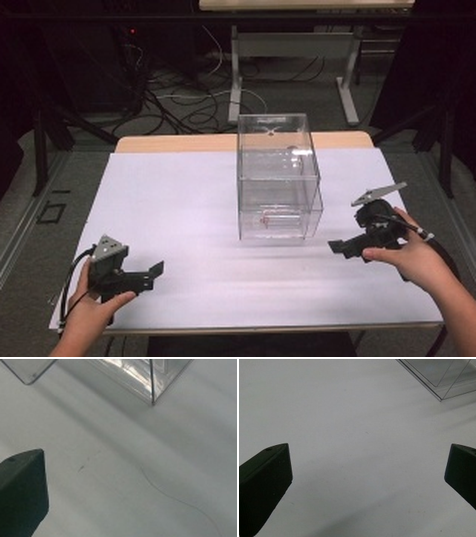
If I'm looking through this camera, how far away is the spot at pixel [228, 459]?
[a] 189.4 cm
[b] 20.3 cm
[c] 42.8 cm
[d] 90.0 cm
[b] 20.3 cm
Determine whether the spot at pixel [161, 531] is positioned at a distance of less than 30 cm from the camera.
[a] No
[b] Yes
[b] Yes
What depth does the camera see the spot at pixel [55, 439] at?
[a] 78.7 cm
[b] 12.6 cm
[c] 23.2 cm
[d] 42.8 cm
[c] 23.2 cm
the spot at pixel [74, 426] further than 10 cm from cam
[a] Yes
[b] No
[a] Yes
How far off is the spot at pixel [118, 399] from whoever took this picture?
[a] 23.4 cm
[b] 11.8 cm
[a] 23.4 cm
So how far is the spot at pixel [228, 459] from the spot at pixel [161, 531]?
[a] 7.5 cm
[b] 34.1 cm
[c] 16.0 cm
[a] 7.5 cm
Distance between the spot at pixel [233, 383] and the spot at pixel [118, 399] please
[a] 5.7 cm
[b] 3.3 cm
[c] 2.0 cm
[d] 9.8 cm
[d] 9.8 cm
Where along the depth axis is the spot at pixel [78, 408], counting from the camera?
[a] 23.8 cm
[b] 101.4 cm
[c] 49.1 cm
[a] 23.8 cm
